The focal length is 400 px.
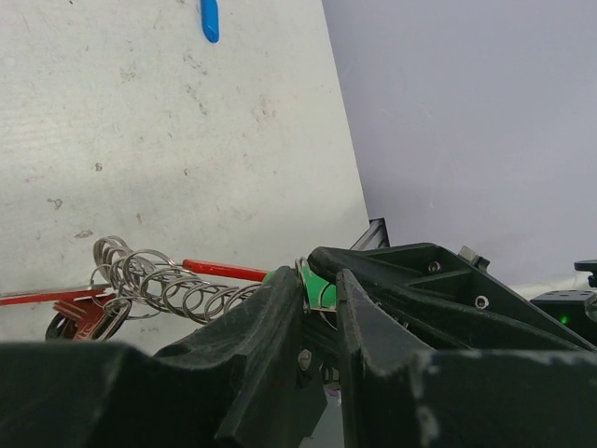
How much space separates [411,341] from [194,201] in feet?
0.94

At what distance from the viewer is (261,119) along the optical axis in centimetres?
44.7

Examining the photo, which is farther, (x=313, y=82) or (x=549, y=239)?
(x=549, y=239)

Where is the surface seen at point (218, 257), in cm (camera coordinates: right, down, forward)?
(-6.9, 2.9, 35.9)

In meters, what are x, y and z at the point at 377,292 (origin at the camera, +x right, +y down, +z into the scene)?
(0.030, 0.026, 0.152)

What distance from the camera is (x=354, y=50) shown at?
2.257 feet

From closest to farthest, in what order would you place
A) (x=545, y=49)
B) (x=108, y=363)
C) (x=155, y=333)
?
(x=108, y=363)
(x=155, y=333)
(x=545, y=49)

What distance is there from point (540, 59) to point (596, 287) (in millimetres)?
350

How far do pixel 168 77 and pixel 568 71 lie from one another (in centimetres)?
56.3

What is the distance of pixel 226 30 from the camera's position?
409mm

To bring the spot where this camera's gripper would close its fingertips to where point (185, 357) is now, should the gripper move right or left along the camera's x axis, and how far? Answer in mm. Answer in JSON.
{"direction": "left", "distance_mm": 26}

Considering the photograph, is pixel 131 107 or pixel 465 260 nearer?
pixel 465 260

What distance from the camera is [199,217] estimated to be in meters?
0.34

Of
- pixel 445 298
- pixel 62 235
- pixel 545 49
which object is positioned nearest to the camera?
pixel 445 298

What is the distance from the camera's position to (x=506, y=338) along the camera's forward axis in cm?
14.3

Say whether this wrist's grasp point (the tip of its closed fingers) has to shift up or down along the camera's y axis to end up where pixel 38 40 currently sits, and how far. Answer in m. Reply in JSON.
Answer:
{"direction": "up", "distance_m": 0.125}

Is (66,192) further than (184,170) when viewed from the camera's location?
No

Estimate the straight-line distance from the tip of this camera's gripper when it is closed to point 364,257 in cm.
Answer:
3.1

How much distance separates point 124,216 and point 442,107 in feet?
1.80

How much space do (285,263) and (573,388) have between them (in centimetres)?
42.9

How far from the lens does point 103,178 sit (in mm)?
272

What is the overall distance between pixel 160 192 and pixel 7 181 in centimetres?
10.2

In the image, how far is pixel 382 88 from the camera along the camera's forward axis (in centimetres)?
68.5

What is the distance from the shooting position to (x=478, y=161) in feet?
2.15

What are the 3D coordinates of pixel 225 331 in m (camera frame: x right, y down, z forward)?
(-0.015, 0.023, 0.086)

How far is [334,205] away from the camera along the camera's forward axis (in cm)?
59.4

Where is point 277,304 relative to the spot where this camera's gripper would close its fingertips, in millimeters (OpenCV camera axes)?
(-12, 2, -45)
